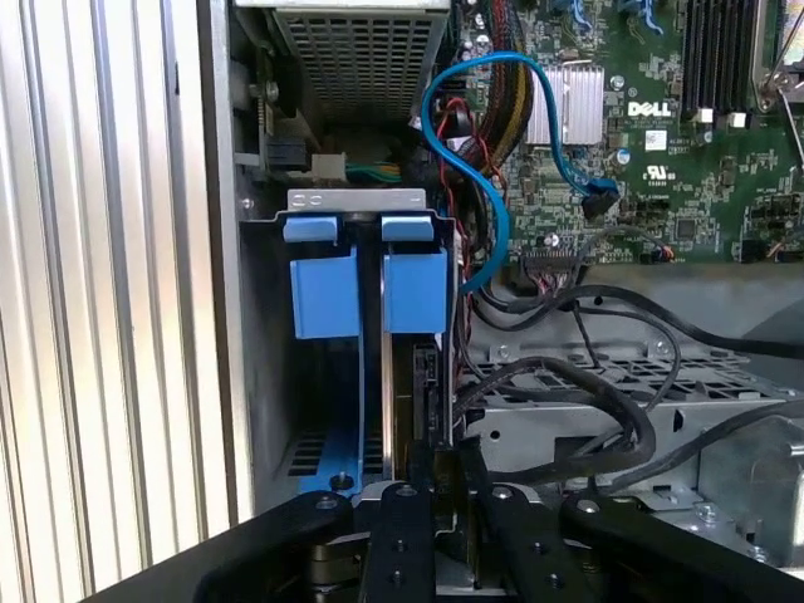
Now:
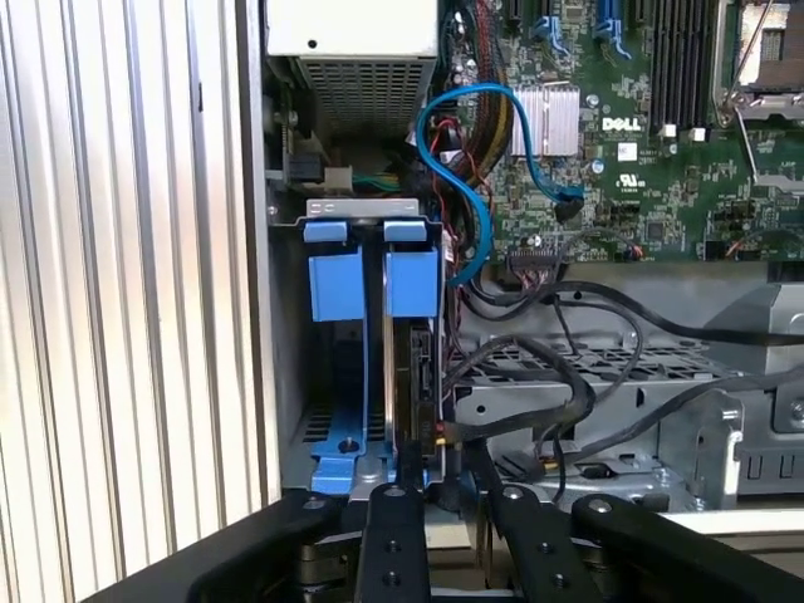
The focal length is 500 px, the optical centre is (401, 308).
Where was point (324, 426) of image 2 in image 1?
[314, 454]
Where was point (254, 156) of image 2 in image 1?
[219, 133]
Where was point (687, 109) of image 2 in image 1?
[724, 92]
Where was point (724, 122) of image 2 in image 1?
[764, 107]
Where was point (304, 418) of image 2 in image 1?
[292, 444]
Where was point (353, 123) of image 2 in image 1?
[347, 105]
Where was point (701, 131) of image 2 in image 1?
[741, 116]
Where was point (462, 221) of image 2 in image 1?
[473, 218]
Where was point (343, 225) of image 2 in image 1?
[333, 221]
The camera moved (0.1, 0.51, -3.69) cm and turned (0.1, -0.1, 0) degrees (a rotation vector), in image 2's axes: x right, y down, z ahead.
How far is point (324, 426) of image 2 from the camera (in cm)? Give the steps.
Match in image 1: (314, 454)
Lens distortion: small
With the camera's turn undone = (314, 454) rotated by (-0.1, 0.1, 0) degrees = (315, 455)
Shift in y = 455 - 426 = 29 px
Pixels from centre = 455 - 308 = 147 px
Depth = (focal length × move down - pixels from centre × move ahead) / shift = (500 × 0.51 - 147 × (-3.69)) / 29 = (255 - (-542.43)) / 29 = 797.43 / 29 = 27.5 cm
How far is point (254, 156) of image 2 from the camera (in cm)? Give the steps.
Match in image 1: (219, 133)
Lens distortion: small
With the camera's turn undone = (219, 133) rotated by (-0.1, 0.1, 0) degrees = (220, 134)
Shift in x = 220 - 254 = -34 px
Pixels from centre = 220 - 401 = -181 px
Depth = (focal length × move right - pixels from centre × move ahead) / shift = (500 × 0.1 - (-181) × (-3.69)) / (-34) = (50 - 667.89) / (-34) = -617.89 / (-34) = 18.2 cm
